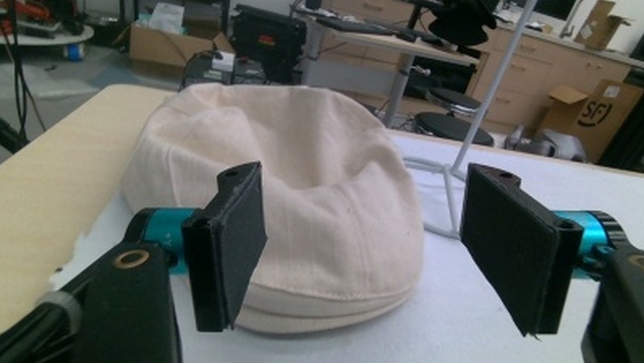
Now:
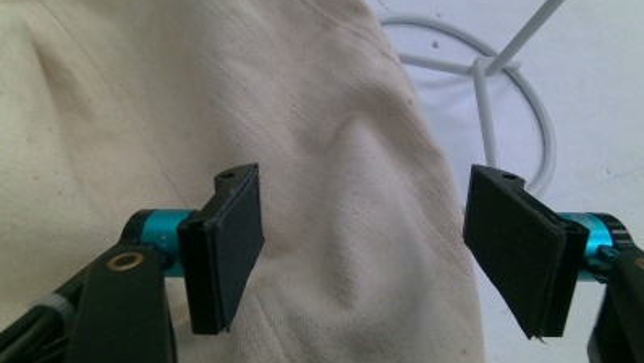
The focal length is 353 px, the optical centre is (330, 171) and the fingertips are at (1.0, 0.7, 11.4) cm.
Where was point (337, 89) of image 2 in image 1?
[364, 149]
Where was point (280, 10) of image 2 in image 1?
[345, 121]
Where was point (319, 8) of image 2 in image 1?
[361, 123]
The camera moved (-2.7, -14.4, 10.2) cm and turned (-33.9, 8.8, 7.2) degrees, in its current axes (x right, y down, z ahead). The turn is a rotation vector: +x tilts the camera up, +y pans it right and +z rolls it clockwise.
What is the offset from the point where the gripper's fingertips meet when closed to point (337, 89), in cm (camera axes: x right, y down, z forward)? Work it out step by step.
In image 1: (364, 149)
Lens distortion: small
With the camera's turn undone = (364, 149) rotated by (33.9, -8.8, -7.2) degrees = (290, -101)
Disparity in y = -101 - 89 = -190 px
Pixels from centre = -101 - 171 = -272 px
Depth = (focal length * move down - pixels from centre * move ahead) / disparity = (353 * (-14.4) - (-272) * 10.2) / (-190) = (-5083.2 - (-2774.4)) / (-190) = -2308.8 / (-190) = 12.2 cm
Right of the camera = (x - centre x) * depth / focal length = (337 - 330) * 12.2 / 353 = 0.2 cm
Down from the camera = (y - centre y) * depth / focal length = (89 - 171) * 12.2 / 353 = -2.8 cm
Offset = (right, down, depth) - fingertips = (0.2, -2.8, 12.2) - (1.0, 0.7, 11.4) = (-0.8, -3.5, 0.8) cm
Would closing now pinch that exact spot? no
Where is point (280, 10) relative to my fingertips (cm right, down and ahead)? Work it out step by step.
In image 1: (345, 121)
Lens distortion: small
With the camera's turn undone = (345, 121) rotated by (33.9, -8.8, -7.2) degrees = (260, -146)
Disparity in y = -146 - 10 = -156 px
Pixels from centre = -146 - 171 = -317 px
Depth = (focal length * move down - pixels from centre * move ahead) / disparity = (353 * (-14.4) - (-317) * 10.2) / (-156) = (-5083.2 - (-3233.4)) / (-156) = -1849.8 / (-156) = 11.9 cm
Right of the camera = (x - centre x) * depth / focal length = (280 - 330) * 11.9 / 353 = -1.7 cm
Down from the camera = (y - centre y) * depth / focal length = (10 - 171) * 11.9 / 353 = -5.4 cm
Offset = (right, down, depth) - fingertips = (-1.7, -5.4, 11.9) - (1.0, 0.7, 11.4) = (-2.7, -6.1, 0.5) cm
Would closing now pinch that exact spot? no
